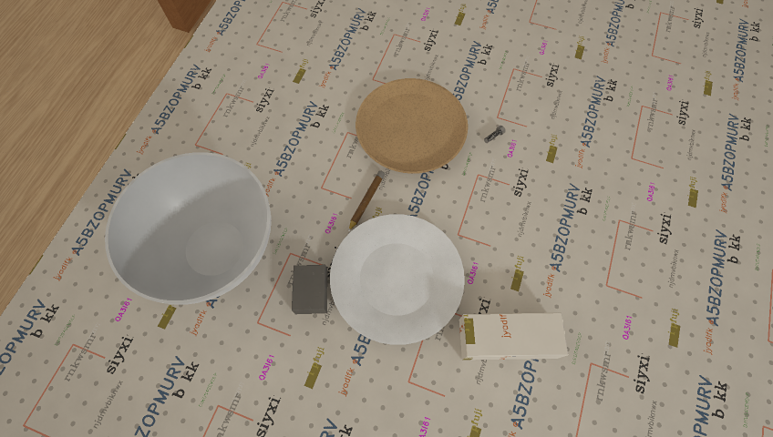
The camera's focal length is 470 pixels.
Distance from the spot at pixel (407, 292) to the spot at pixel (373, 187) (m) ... 0.144
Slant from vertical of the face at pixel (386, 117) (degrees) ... 90
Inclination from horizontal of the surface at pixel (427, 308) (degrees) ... 25
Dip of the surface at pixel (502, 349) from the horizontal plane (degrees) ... 0
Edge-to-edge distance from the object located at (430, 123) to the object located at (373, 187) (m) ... 0.006
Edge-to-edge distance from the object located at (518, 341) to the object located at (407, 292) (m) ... 0.008
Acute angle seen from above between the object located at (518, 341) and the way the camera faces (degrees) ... 89
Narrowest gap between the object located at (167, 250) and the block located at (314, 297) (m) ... 0.041
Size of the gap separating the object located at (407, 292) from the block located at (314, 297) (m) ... 0.004
